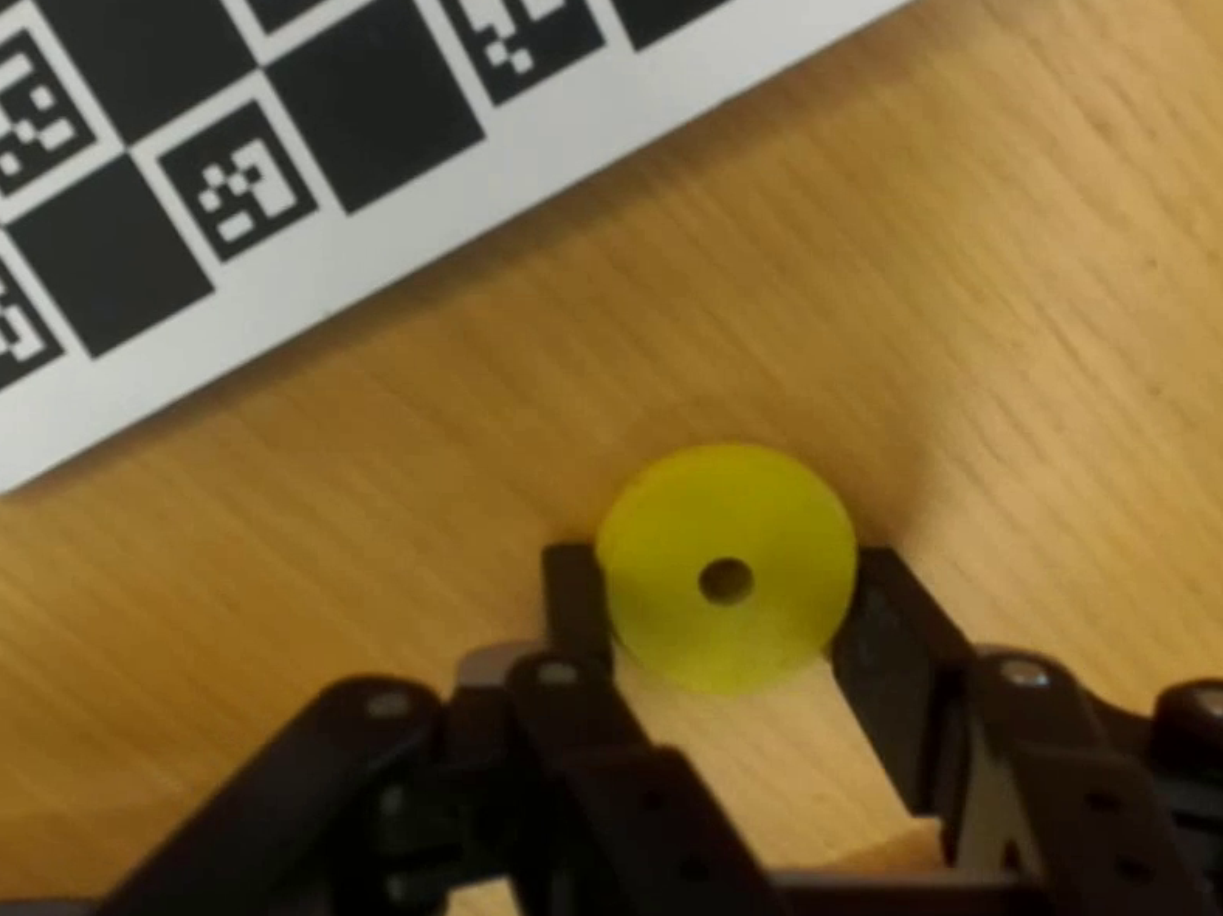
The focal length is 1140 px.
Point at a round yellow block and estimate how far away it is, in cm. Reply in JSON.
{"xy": [723, 538], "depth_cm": 15.8}
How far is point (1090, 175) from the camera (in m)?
0.148
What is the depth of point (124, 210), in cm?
14.7
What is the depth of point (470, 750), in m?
0.120
